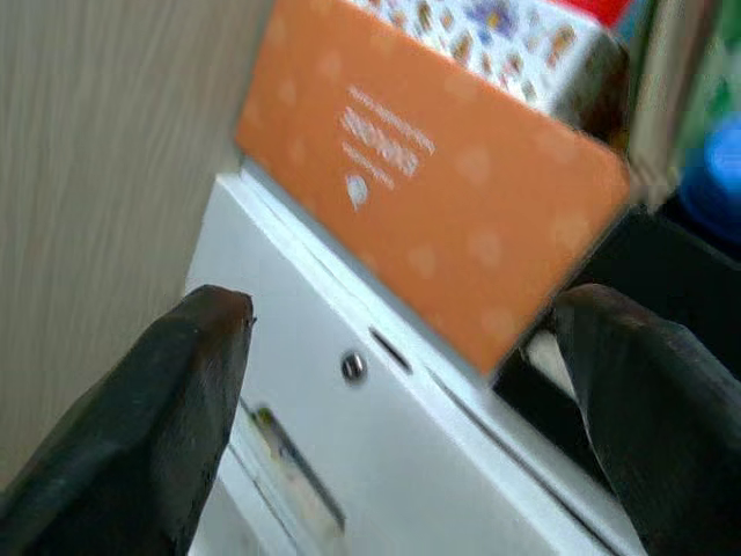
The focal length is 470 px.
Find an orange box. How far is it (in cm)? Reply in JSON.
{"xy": [452, 220], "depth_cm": 24.9}
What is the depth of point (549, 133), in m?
0.213
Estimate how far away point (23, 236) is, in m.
0.298
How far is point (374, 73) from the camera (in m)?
0.268
